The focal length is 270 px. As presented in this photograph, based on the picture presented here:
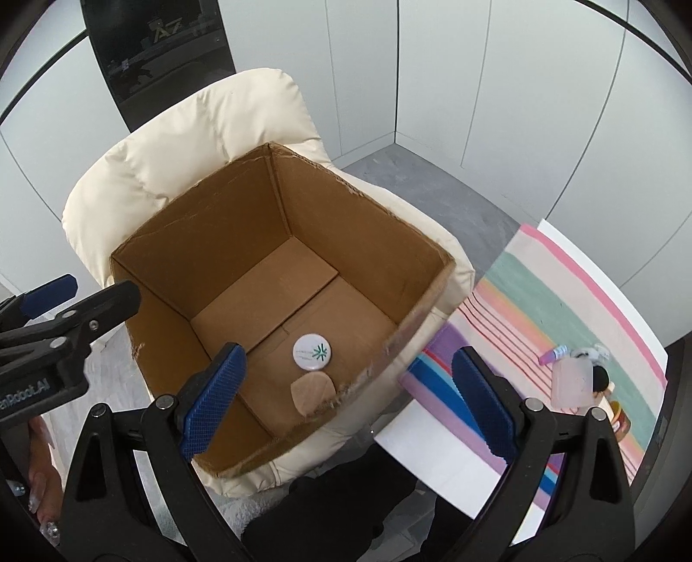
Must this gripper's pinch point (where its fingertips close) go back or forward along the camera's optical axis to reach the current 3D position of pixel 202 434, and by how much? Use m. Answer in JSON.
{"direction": "back", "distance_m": 0.060}

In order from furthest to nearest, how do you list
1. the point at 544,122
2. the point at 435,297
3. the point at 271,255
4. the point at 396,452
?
the point at 544,122, the point at 271,255, the point at 396,452, the point at 435,297

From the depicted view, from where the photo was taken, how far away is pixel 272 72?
372 mm

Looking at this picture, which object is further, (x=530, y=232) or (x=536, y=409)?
(x=530, y=232)

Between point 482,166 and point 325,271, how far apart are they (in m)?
1.009

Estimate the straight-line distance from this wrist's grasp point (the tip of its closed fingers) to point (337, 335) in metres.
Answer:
0.294

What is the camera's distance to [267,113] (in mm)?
392

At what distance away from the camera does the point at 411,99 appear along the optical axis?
3.472ft

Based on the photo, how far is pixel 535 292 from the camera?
0.387 m

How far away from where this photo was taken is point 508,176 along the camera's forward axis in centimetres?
94.3

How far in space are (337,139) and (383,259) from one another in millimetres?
1059

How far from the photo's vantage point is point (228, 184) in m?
0.325

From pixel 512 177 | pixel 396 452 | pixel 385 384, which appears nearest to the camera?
pixel 396 452

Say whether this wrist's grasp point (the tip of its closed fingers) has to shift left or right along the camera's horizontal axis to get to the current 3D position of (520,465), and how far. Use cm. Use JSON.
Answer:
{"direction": "right", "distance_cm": 4.6}

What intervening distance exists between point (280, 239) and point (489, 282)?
1.245ft

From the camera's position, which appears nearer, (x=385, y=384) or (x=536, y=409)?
(x=536, y=409)

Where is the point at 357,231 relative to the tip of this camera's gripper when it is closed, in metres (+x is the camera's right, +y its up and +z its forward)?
(0.013, 0.095, 0.190)

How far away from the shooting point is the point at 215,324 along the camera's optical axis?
16.57 inches

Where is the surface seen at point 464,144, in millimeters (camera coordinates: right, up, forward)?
(546, 623, 1024)

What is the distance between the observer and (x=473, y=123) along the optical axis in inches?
35.61

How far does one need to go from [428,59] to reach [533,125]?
0.514 metres

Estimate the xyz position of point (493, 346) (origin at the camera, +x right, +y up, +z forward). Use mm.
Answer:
(225, -101, 353)

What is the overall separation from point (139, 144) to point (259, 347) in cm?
40.5

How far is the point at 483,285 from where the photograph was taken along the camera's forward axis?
39.9cm

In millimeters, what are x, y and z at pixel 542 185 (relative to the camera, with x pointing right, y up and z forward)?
(804, 388, 819)

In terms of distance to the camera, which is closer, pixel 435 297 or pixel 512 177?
pixel 435 297

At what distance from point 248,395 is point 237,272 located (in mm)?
215
